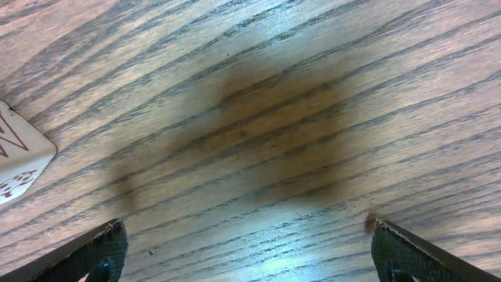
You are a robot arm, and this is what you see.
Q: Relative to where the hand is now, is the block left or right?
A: Left
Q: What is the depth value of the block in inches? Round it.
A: 4 inches
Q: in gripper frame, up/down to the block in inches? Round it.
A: Up: 1 inch
